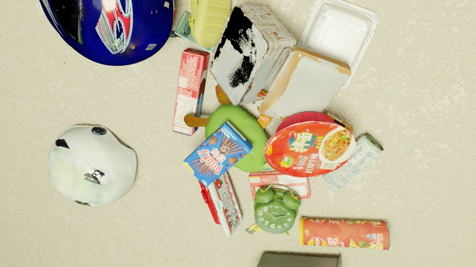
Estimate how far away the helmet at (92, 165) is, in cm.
94.8
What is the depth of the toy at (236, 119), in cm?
82.7
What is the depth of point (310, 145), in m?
0.72
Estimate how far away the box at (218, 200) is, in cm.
90.5
